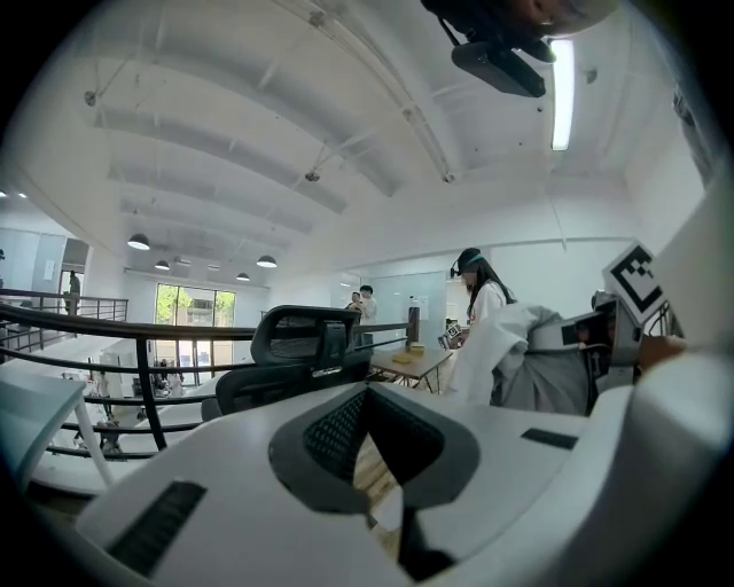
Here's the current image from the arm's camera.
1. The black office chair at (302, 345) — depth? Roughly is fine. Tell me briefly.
It's roughly 0.4 m from the lens.
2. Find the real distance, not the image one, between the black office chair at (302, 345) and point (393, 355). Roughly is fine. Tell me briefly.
Just about 1.4 m.
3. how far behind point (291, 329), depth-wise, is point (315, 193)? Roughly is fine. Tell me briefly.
Close to 3.0 m.
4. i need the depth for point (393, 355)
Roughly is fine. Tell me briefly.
1.7 m or so.
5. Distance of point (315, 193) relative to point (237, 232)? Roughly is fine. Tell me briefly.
It comes to 2.9 m.
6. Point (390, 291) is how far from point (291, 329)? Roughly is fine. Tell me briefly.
roughly 4.6 m
